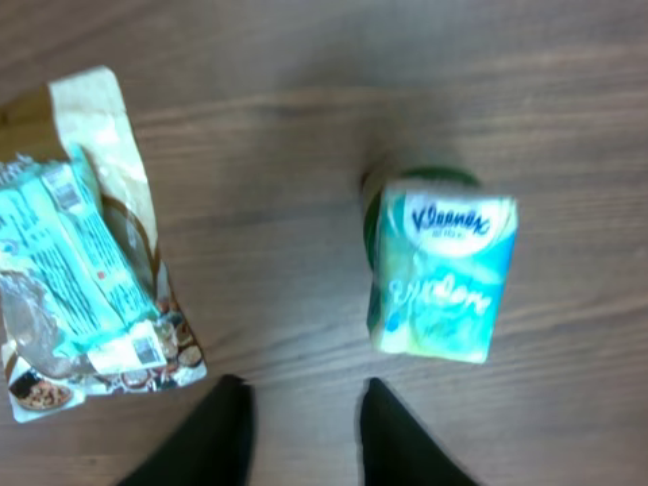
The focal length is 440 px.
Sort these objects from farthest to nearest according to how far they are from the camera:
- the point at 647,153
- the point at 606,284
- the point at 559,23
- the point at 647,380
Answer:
1. the point at 647,380
2. the point at 606,284
3. the point at 647,153
4. the point at 559,23

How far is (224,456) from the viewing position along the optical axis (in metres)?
0.08

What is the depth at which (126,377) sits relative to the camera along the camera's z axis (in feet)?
1.04

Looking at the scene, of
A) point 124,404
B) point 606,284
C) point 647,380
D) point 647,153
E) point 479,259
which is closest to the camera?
point 479,259

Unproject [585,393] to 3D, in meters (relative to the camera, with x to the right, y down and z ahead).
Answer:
(0.192, 0.111, 0.333)

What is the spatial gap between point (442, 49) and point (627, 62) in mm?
100

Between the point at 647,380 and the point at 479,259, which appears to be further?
the point at 647,380

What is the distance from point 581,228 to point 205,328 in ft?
0.88

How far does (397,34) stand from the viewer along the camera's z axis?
24.9 cm

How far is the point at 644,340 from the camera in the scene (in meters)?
0.31

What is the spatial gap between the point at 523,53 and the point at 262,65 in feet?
0.48

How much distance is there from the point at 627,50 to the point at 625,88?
0.065ft

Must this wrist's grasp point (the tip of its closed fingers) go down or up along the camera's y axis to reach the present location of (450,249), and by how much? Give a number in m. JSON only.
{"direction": "up", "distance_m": 0.032}

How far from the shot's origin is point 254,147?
27.7 cm

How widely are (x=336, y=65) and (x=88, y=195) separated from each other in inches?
6.70

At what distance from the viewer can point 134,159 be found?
28.2cm

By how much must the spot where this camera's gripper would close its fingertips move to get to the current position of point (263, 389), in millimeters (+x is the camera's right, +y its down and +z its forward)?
(-42, 83, 254)

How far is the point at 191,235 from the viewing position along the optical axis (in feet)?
0.99

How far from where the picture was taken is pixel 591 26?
243mm

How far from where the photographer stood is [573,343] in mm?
317

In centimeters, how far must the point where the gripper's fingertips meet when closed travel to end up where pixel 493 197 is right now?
11.9

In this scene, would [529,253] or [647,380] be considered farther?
[647,380]

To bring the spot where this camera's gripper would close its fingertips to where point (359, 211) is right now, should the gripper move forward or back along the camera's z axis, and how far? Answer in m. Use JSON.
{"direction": "forward", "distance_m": 0.194}

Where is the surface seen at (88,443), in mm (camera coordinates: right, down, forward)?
(-215, 183, 385)

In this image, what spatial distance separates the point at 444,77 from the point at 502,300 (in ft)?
0.50

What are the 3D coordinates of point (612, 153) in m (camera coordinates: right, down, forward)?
(0.170, -0.053, 0.267)

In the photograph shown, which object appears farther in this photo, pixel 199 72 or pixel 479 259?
pixel 199 72
